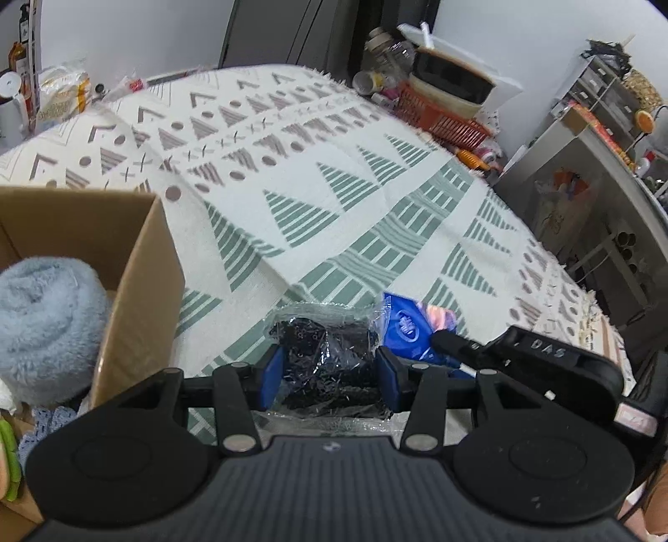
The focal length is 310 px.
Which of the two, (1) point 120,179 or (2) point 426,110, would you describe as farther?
(2) point 426,110

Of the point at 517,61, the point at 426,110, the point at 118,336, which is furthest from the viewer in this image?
the point at 517,61

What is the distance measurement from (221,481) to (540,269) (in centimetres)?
46.7

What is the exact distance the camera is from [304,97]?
0.43m

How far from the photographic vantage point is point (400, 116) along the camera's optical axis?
1.714 ft

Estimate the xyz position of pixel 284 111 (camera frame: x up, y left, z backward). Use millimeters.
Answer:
(230, 64, -383)

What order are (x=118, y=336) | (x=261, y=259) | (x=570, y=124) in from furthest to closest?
(x=570, y=124) → (x=261, y=259) → (x=118, y=336)

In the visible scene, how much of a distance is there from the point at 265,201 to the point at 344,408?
21.2cm

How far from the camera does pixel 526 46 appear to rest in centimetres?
54.6

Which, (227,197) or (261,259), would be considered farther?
(227,197)

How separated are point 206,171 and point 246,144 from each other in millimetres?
68

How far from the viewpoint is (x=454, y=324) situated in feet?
0.76

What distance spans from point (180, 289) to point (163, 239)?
44mm

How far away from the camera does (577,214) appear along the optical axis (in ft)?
1.94

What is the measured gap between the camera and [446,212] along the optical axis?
363mm

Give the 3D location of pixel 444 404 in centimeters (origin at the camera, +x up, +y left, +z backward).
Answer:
(-3.4, -3.1, -7.5)

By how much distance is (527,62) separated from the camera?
573 millimetres

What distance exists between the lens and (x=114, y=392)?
8.6 centimetres

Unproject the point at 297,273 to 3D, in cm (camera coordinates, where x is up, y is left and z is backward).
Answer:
(0.4, 2.5, -23.1)

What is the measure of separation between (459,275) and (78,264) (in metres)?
0.32

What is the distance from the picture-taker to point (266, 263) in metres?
0.22

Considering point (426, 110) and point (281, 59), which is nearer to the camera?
point (426, 110)

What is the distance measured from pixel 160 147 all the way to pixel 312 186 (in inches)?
6.95
